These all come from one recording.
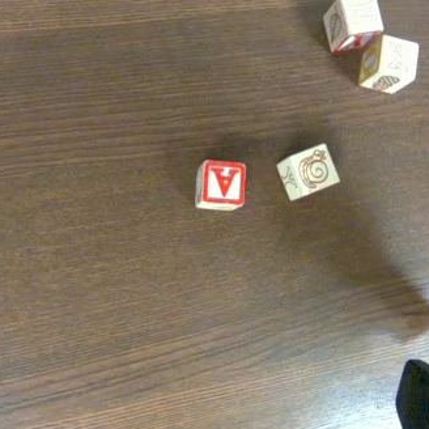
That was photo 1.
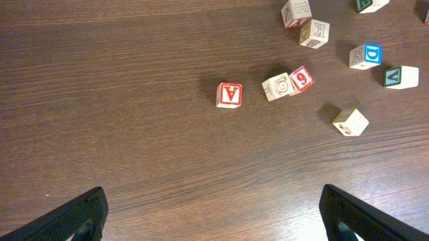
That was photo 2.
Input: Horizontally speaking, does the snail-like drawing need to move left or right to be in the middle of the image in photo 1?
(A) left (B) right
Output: A
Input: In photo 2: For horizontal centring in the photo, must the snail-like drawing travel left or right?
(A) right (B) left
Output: B
